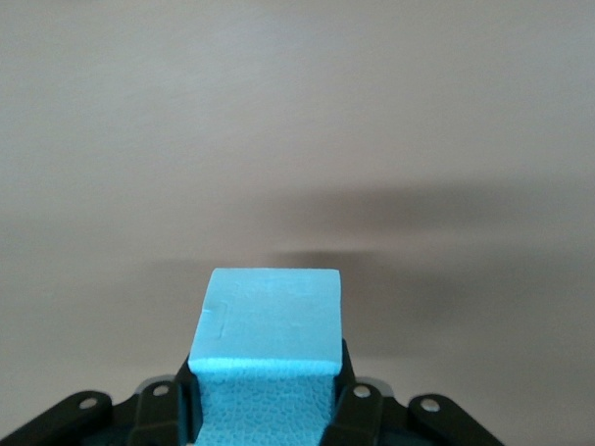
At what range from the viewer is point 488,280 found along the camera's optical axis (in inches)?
10.34

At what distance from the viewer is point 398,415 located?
4.40 inches

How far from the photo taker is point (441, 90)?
237 millimetres

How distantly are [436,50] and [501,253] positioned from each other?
0.141 metres

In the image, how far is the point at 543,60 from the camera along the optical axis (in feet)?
0.755

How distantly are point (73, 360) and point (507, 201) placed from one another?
345 millimetres

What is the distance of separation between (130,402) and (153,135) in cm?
18.8

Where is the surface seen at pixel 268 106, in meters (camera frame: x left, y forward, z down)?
(0.019, 0.249, -0.077)

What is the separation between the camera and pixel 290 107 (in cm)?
24.8

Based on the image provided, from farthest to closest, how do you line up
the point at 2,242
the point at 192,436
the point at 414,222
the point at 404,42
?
the point at 2,242
the point at 414,222
the point at 404,42
the point at 192,436

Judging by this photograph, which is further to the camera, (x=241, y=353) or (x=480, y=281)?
(x=480, y=281)

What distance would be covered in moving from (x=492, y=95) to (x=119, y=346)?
1.053 feet

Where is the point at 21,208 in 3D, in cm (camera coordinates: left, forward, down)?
(20.2, 27.5, -1.1)

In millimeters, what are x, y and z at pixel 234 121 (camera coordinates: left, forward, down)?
(42, 253, -68)

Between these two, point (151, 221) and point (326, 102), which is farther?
point (151, 221)

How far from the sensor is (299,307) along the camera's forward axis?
0.499 feet

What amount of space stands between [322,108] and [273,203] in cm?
7.1

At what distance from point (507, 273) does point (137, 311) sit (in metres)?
0.270

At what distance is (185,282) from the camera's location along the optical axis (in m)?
0.280

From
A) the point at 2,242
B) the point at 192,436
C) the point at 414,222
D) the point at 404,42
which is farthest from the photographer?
the point at 2,242

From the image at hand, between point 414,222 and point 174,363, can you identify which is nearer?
point 414,222

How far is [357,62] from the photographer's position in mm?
240

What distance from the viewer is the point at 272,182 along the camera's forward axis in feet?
0.853
